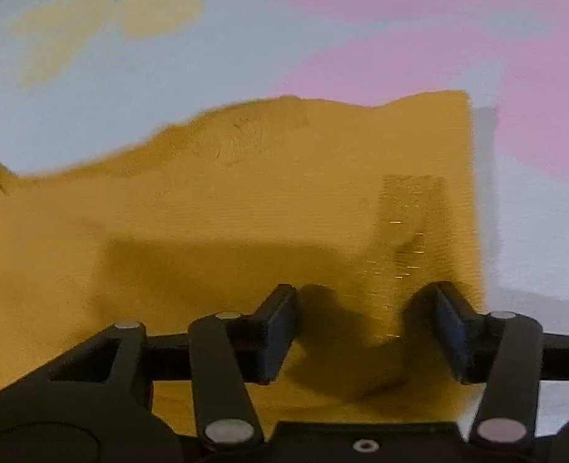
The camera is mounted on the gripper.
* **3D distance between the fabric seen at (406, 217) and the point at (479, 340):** 2.4 inches
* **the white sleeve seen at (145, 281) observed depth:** not visible
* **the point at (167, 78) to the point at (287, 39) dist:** 3.1 inches
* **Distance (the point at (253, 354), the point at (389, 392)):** 1.8 inches
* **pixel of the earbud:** not in frame
